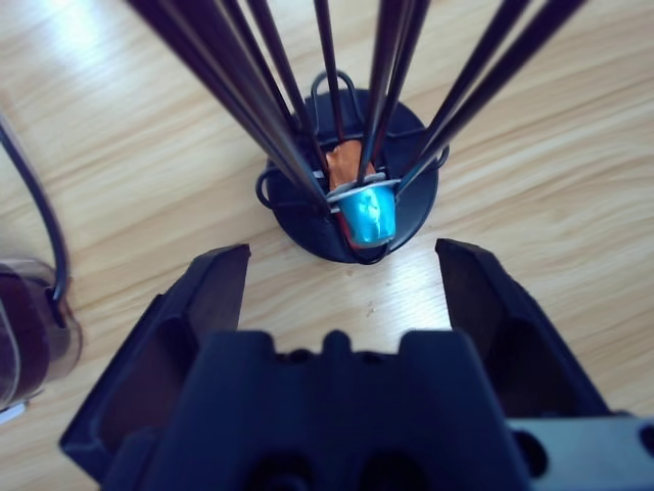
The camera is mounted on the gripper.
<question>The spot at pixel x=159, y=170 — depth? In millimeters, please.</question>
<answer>The camera is 207 millimeters from the spot at pixel x=159, y=170.</answer>
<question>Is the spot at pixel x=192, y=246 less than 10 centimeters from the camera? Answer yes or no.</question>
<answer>No.</answer>
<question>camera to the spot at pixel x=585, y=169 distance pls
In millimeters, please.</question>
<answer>Close to 194 millimeters.</answer>
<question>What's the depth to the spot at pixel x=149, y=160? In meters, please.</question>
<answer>0.207 meters.</answer>
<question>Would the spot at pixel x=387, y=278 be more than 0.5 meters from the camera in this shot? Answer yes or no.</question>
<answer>No.</answer>
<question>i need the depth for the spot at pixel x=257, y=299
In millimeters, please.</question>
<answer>Depth: 208 millimeters.</answer>
